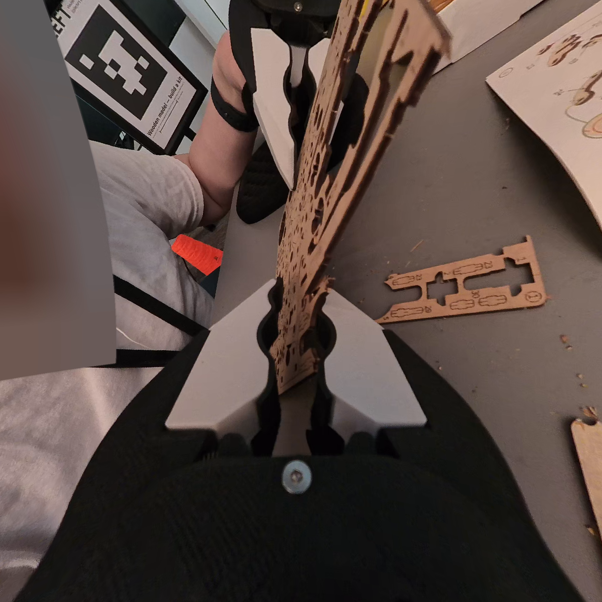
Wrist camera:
Question: Range to point column 599, row 499?
Answer: About 75 mm.

Question: the depth at point column 258, row 428?
Answer: 73 mm from the camera.

Question: Need to know the nearer one: point column 62, row 509 or point column 343, row 189.
Answer: Point column 343, row 189.

Question: Relative to the camera, is point column 450, row 11 nearer than point column 133, row 343?
Answer: Yes

